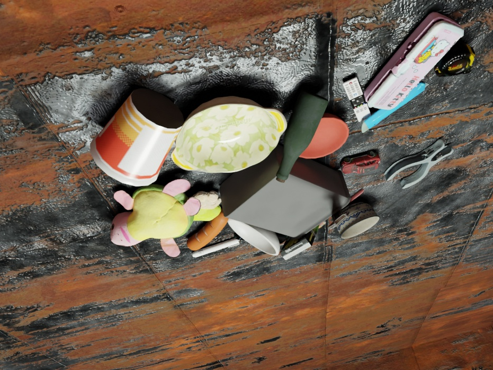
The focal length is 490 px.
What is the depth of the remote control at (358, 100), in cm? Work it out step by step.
Opposite edges: (347, 76), (363, 119)
True size across the line of sight: about 8.9 cm
Apparent size = sqrt((363 - 347)^2 + (119 - 76)^2) = 46 px
Distance = focal length * true size / apparent size = 490 * 8.9 / 46 = 94.8 cm
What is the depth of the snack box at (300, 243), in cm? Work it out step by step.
Opposite edges: (283, 258), (324, 222)
True size across the line of sight: about 13.8 cm
Apparent size = sqrt((324 - 283)^2 + (258 - 222)^2) = 55 px
Distance = focal length * true size / apparent size = 490 * 13.8 / 55 = 122.9 cm
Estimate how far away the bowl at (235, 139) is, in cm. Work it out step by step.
Opposite edges: (178, 133), (283, 133)
True size across the line of sight: about 19.2 cm
Apparent size = 283 - 178 = 105 px
Distance = focal length * true size / apparent size = 490 * 19.2 / 105 = 89.6 cm
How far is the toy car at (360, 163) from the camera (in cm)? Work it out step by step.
Opposite edges: (340, 169), (380, 158)
True size across the line of sight: about 9.2 cm
Apparent size = sqrt((380 - 340)^2 + (169 - 158)^2) = 41 px
Distance = focal length * true size / apparent size = 490 * 9.2 / 41 = 110.0 cm
